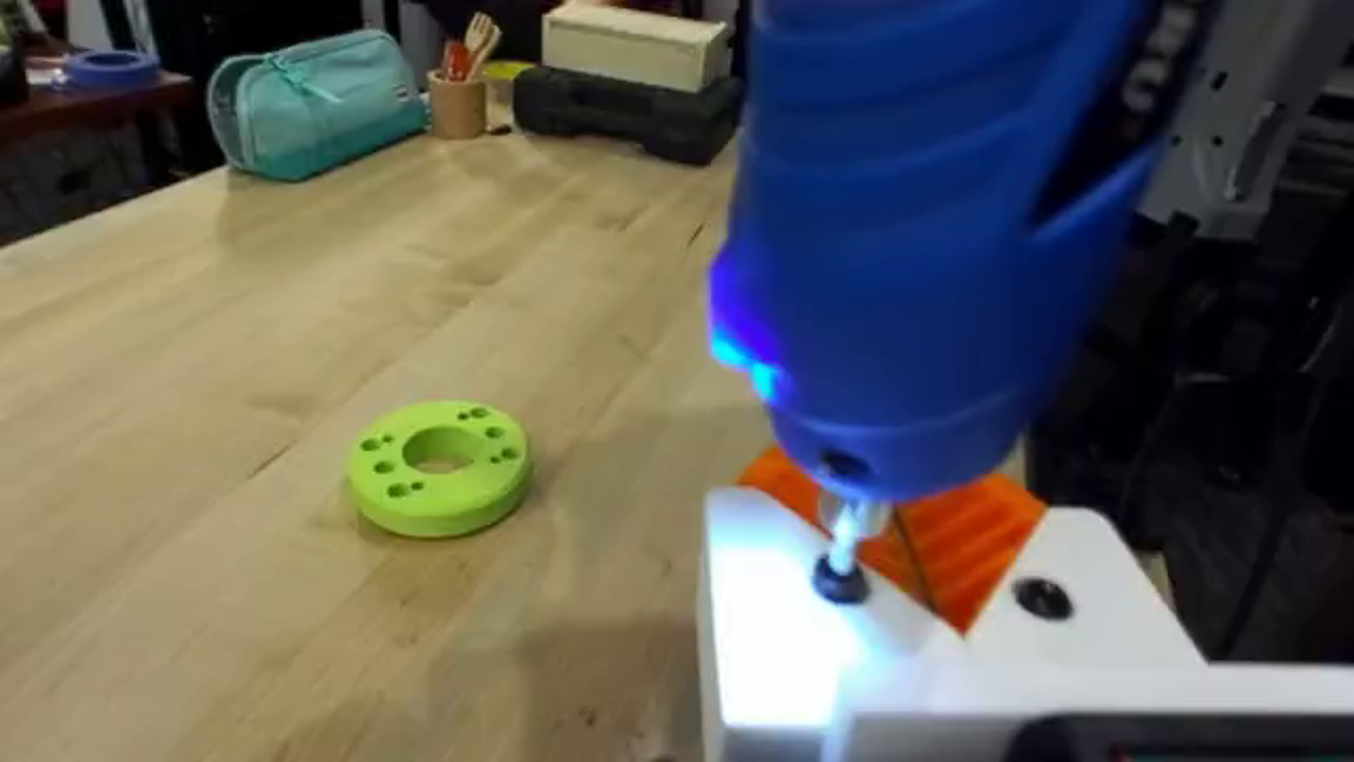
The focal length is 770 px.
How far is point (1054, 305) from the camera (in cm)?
10.4
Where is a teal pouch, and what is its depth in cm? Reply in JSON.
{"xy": [312, 104], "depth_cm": 68.6}
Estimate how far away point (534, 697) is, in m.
0.31
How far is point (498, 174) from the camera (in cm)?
75.0
